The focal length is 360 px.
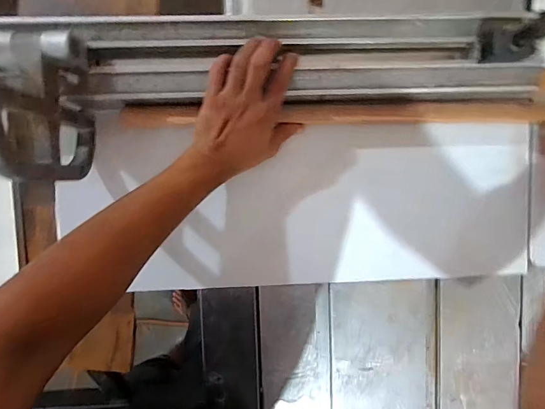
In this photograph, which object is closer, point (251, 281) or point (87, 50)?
point (87, 50)

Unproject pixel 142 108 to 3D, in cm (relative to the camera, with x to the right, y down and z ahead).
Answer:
(-15.5, -11.5, 42.9)

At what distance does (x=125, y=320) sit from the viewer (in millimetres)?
507

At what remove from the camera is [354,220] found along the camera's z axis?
47.1 centimetres

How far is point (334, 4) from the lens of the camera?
453mm

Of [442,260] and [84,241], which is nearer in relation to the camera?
[84,241]

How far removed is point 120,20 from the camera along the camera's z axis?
368mm

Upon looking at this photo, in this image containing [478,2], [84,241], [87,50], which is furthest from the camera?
[478,2]

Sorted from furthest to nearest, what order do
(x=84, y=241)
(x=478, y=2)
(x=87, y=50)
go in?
(x=478, y=2), (x=87, y=50), (x=84, y=241)

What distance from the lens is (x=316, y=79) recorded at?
0.401m

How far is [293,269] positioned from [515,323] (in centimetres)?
31.4

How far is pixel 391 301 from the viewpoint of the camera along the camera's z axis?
479 mm

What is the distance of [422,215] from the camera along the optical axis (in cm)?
47.8

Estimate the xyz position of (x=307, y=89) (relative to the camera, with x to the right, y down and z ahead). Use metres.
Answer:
(0.039, -0.130, 0.404)

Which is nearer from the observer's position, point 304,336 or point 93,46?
point 93,46

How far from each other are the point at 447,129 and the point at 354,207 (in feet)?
0.505

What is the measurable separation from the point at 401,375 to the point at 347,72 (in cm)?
40.0

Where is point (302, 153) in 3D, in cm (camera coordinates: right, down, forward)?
(3.9, -6.5, 45.4)

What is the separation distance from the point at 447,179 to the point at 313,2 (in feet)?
0.943

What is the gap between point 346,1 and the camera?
0.454m

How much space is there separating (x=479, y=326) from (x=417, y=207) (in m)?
0.188

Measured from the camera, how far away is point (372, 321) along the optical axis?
477 mm

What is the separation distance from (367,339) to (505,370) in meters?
0.197
